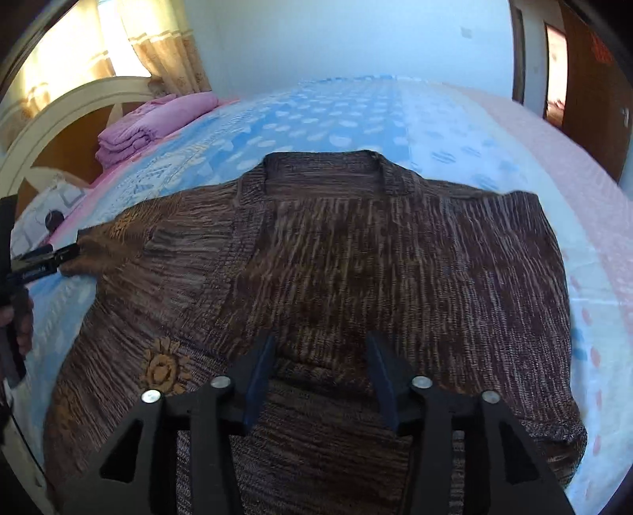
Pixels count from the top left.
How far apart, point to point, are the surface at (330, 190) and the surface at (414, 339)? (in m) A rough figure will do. 0.15m
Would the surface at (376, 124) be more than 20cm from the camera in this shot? yes
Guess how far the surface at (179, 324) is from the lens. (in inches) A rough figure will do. Close to 6in.
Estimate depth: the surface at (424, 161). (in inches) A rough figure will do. 9in.
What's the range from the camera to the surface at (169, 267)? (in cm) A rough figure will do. About 18cm from the camera.
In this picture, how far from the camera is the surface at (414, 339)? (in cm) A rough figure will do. It's roughly 11cm from the lens.
